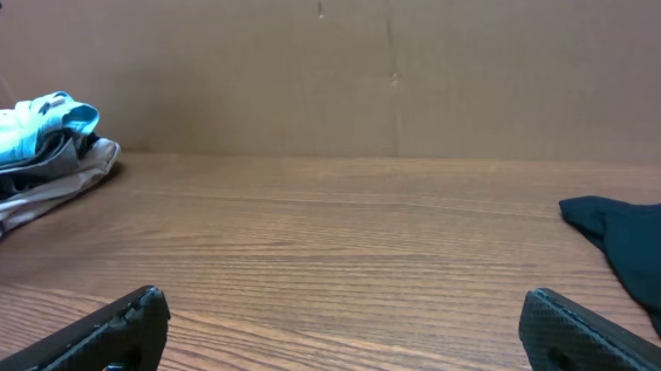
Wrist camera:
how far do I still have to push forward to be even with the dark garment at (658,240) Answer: Something like 0.220 m.
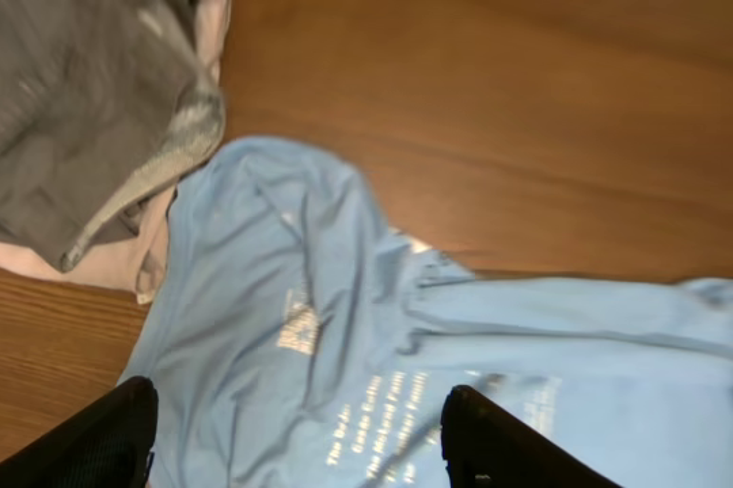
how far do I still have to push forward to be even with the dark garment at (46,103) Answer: Something like 0.285 m.
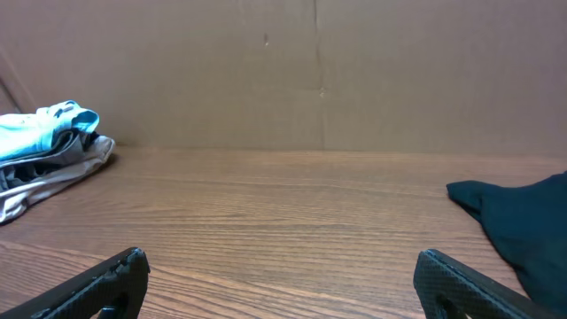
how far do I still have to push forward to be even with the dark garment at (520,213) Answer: Something like 0.219 m.
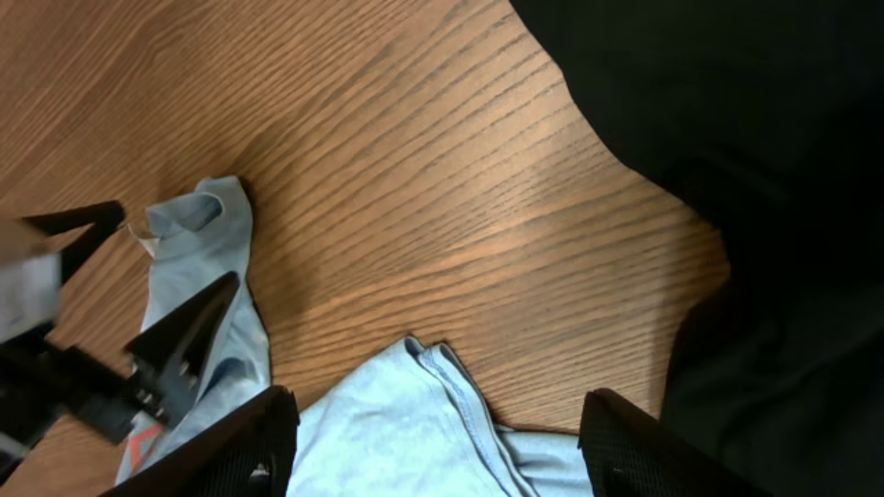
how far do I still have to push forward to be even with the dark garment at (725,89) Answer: Something like 0.127 m.
